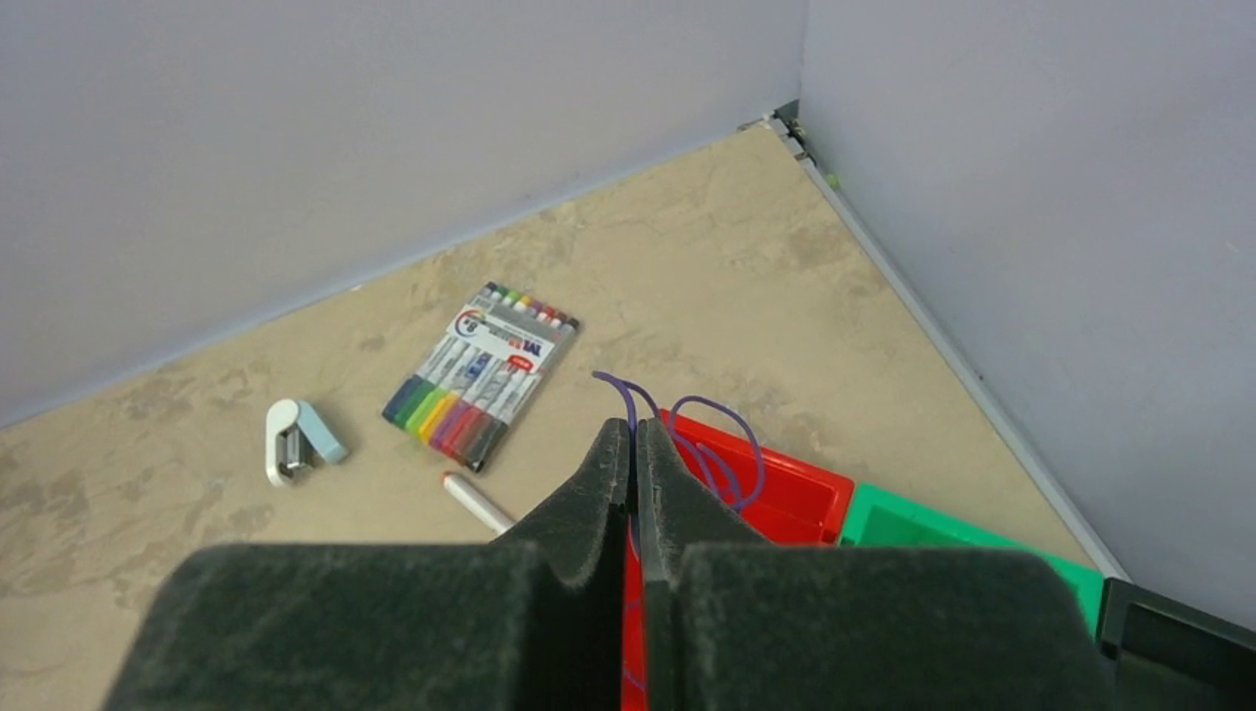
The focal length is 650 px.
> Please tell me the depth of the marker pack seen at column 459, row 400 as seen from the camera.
Around 0.490 m.
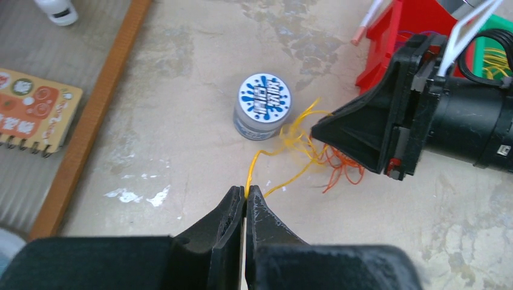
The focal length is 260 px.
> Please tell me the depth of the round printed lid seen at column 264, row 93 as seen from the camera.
Around 0.291 m.
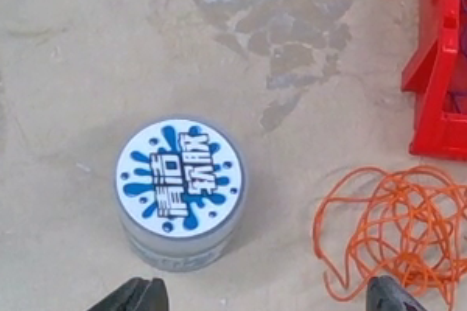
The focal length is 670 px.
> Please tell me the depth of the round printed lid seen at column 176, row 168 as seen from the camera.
Around 0.316 m.
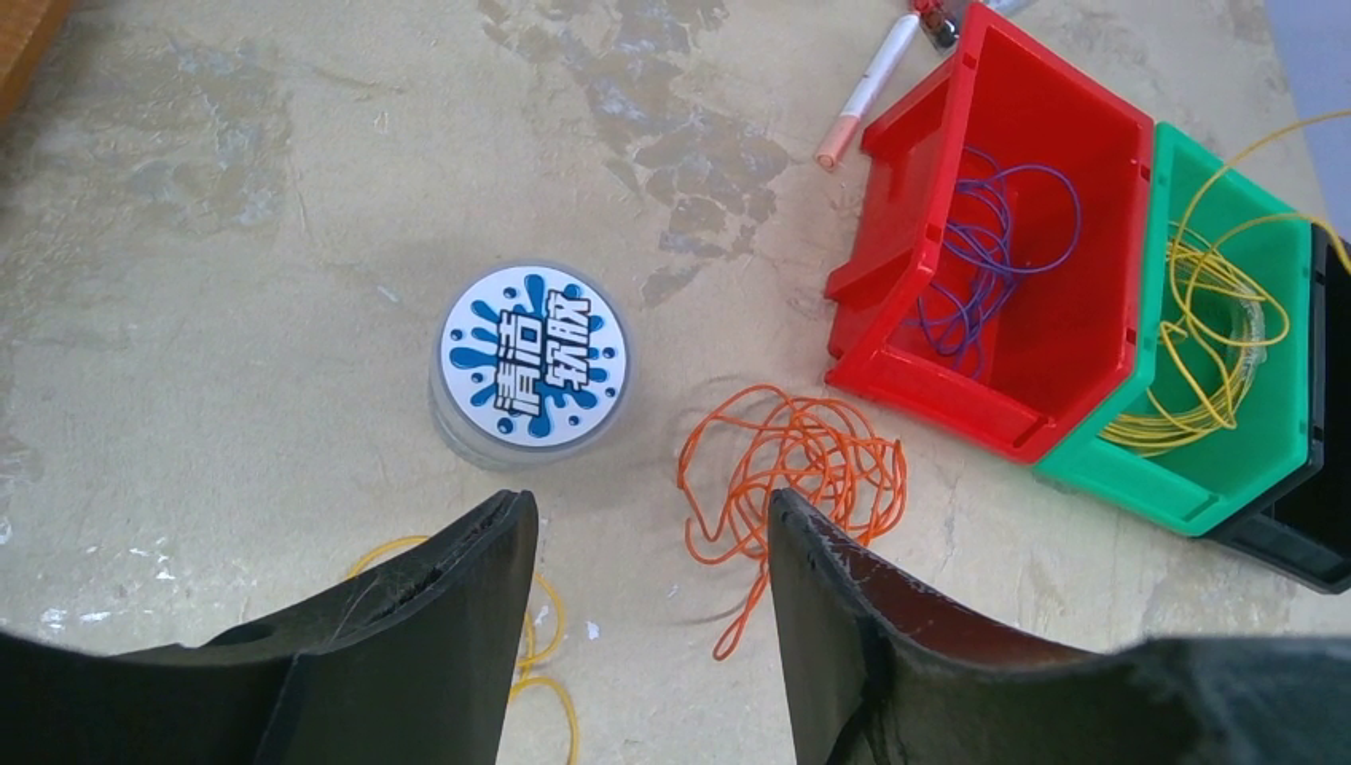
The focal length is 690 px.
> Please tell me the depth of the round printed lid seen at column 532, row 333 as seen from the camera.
Around 0.218 m.
